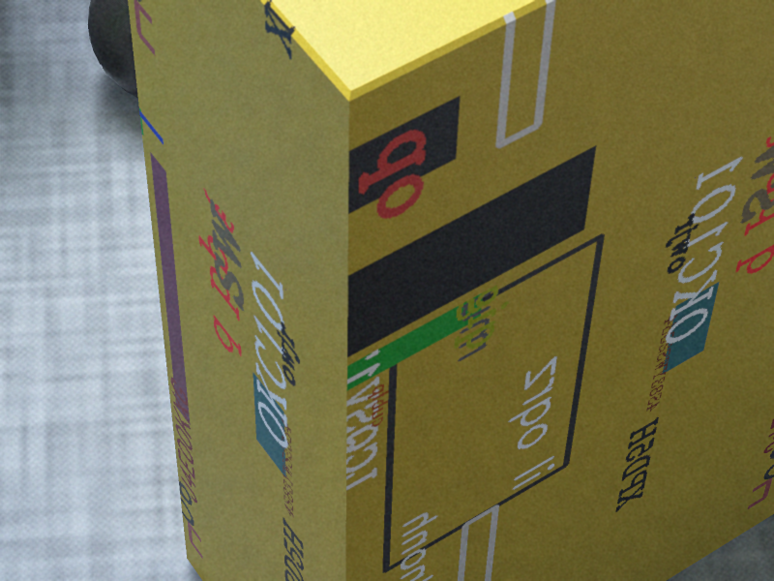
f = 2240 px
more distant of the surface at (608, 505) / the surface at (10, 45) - The surface at (10, 45)
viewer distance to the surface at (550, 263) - 13.6 inches
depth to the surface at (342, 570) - 15.0 inches
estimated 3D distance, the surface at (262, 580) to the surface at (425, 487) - 2.6 inches
